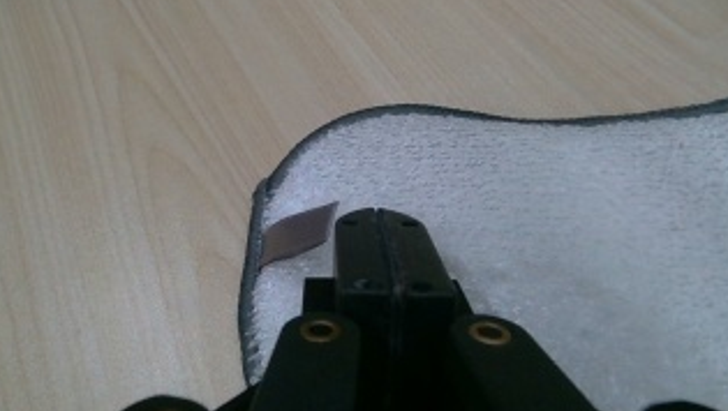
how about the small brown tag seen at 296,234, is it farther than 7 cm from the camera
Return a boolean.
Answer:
True
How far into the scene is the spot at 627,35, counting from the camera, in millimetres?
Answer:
162
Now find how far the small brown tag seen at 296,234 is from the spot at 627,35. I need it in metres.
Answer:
0.12
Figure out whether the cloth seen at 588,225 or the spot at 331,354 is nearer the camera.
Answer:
spot at 331,354
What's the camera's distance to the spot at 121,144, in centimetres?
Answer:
16
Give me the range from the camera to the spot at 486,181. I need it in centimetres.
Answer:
14
